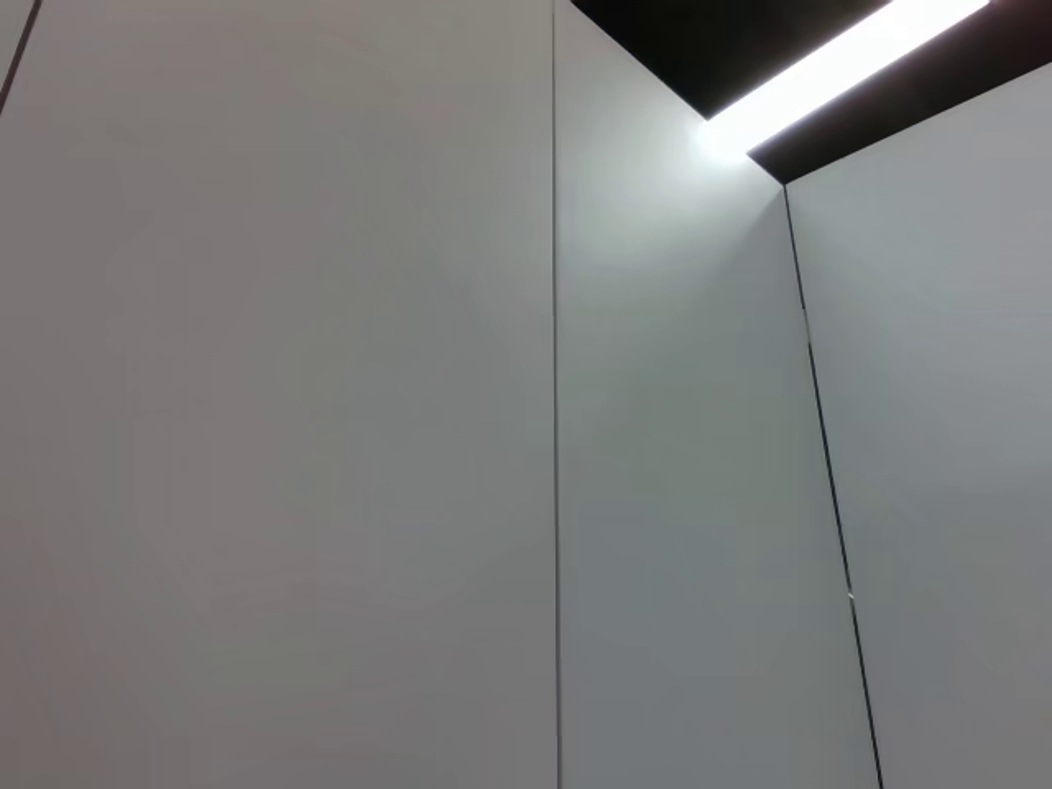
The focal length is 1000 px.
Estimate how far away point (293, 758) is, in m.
0.50
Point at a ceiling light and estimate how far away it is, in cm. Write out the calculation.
Position in the image: (839, 66)
Edges: (832, 39), (859, 82)
Apparent size = √((859 − 832)² + (82 − 39)²) = 51 px
True size ≈ 14.2 cm
Distance = focal length × true size ÷ apparent size = 1000 × 14.2 ÷ 51 = 278.4 cm
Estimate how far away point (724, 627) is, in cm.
82.5
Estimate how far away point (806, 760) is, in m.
0.86
